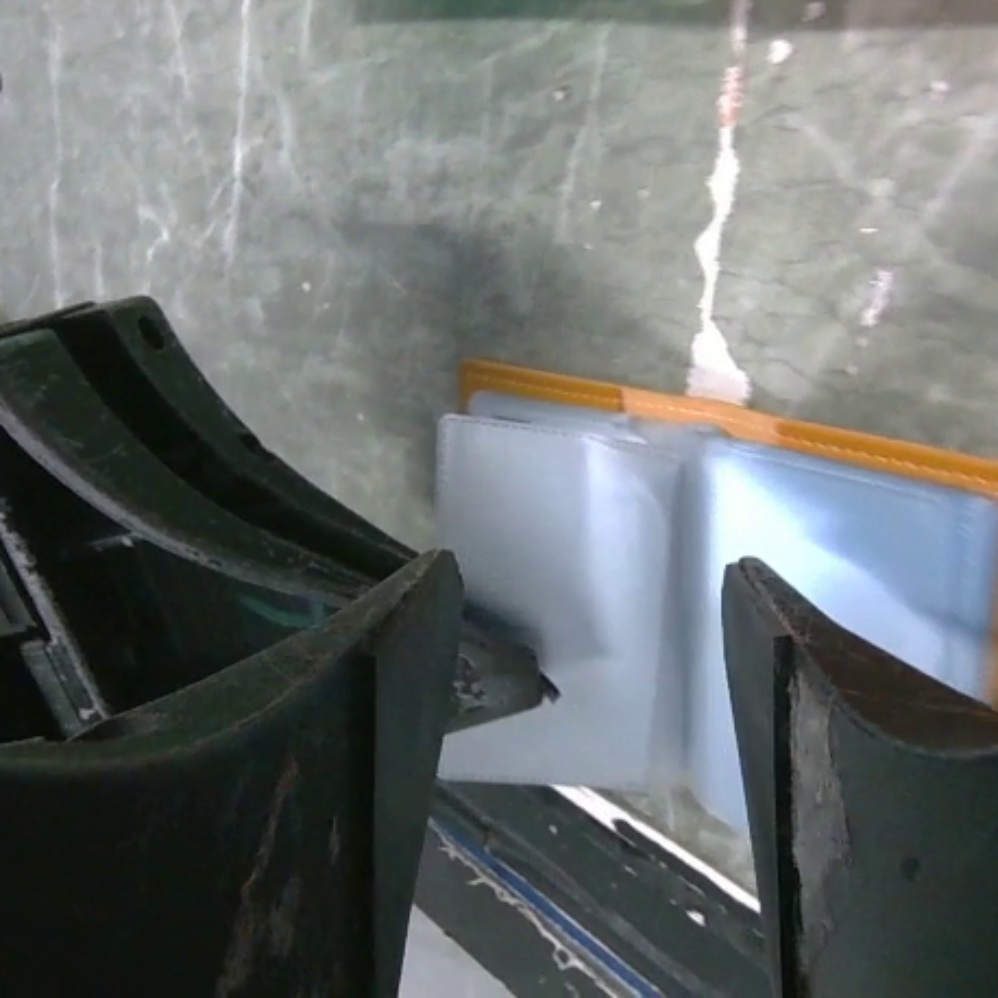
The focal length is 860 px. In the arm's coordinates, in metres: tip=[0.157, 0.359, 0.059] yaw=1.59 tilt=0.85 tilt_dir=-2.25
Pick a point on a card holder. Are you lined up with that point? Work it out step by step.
Card holder: pixel (556, 517)
Spot straight below the gripper: (732, 499)
Offset right in the image ≈ -0.035 m
Offset up in the image ≈ -0.009 m
Image right, in the arm's axes = (cos(yaw), sin(yaw)) = (cos(1.59), sin(1.59)) = (-0.019, 1.000)
Image up, in the arm's axes = (-sin(yaw), cos(yaw)) = (-1.000, -0.019)
Move = offset right × image right + offset up × image up = -0.035 × (-0.019, 1.000) + (-0.009) × (-1.000, -0.019) = (0.010, -0.035) m
Target = tip + move = (0.157, 0.359) + (0.010, -0.035) = (0.167, 0.324) m
Length of the move = √(0.010² + (-0.035)²) = 0.036 m
Lined up (within 0.02 m)? 0.036 ≥ 0.02, so no
